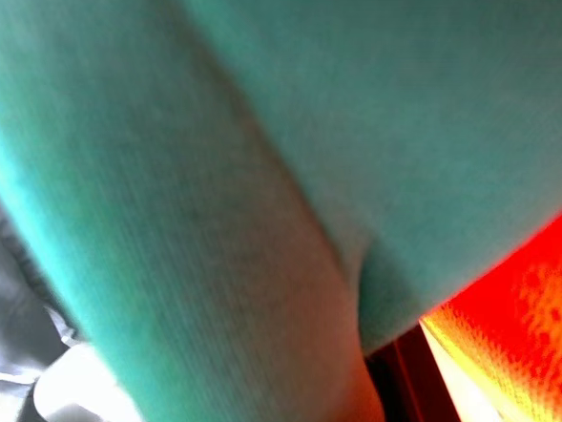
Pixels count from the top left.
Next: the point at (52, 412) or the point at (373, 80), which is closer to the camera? the point at (373, 80)
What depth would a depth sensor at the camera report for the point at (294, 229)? roughly 55 millimetres
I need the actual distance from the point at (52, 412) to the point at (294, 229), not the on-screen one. roughly 326 millimetres
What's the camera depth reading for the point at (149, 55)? roughly 47 millimetres
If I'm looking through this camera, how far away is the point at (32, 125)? roughly 49 millimetres
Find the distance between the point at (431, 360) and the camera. roughly 66 millimetres
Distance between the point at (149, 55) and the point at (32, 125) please roughly 18 millimetres
